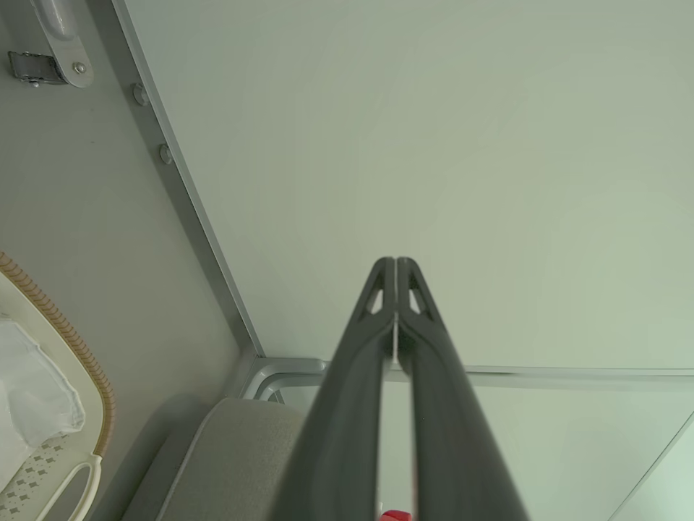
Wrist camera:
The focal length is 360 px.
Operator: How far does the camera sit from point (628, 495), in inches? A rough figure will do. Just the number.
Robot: 41
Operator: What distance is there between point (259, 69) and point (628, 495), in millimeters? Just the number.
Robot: 1590
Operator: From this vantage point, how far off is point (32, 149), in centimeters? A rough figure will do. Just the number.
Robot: 48
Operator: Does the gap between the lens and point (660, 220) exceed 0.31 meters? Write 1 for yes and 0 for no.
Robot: 1
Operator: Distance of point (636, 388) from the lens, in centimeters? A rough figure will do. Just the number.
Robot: 75
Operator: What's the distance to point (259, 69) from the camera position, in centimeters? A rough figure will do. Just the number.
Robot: 53
